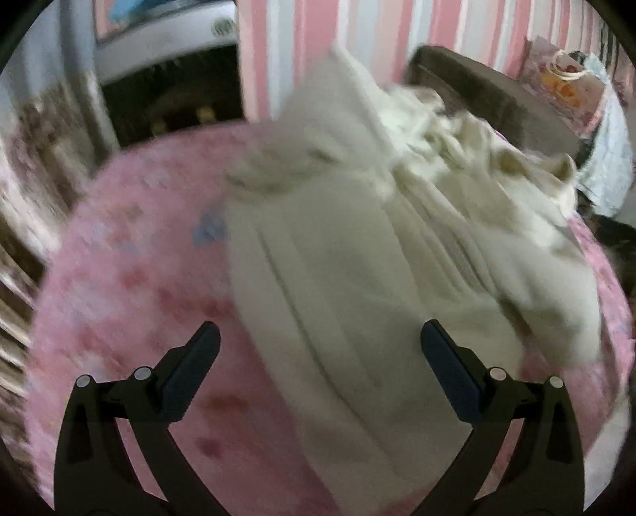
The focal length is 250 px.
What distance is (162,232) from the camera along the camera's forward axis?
235mm

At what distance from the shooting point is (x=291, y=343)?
153mm

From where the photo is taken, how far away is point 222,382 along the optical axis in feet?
0.493

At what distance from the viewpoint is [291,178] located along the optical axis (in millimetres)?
238

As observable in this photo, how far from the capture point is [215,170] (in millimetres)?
309

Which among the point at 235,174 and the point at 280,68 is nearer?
the point at 235,174

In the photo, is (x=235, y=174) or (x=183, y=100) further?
(x=183, y=100)

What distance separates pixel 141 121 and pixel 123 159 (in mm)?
165

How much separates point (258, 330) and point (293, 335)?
2.7cm

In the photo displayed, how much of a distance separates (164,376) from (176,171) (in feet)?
1.111

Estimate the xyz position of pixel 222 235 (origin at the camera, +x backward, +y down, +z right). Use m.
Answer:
(-0.235, -0.020, -0.096)

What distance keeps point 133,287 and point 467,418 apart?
26.7cm

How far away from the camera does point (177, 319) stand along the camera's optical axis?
0.177 m

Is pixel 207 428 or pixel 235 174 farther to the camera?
pixel 235 174

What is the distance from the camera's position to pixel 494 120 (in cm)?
49.0

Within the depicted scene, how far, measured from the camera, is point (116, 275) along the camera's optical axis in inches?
7.73

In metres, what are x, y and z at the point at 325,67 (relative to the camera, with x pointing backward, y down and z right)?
(-0.179, -0.174, 0.007)

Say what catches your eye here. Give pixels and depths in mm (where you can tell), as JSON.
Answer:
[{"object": "pink floral sheet", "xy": [130, 285], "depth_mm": 191}, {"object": "cream garment", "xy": [338, 254]}, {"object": "dark brown headboard", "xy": [488, 91], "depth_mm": 449}]
